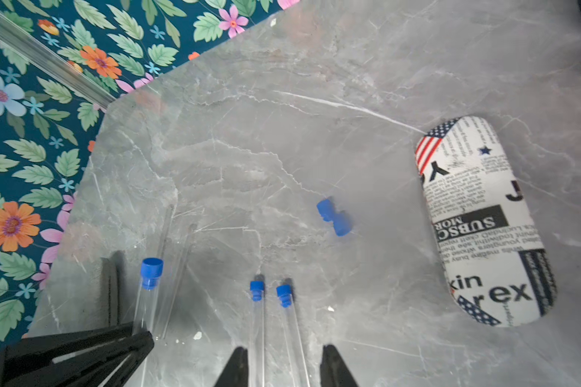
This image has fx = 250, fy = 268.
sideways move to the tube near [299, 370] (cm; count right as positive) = +2.1
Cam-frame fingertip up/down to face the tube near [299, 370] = down
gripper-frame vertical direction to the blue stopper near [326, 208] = down
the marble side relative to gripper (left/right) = right
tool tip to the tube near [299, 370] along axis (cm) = 9.4
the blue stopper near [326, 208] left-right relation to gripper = right
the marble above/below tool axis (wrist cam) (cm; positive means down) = -4.7
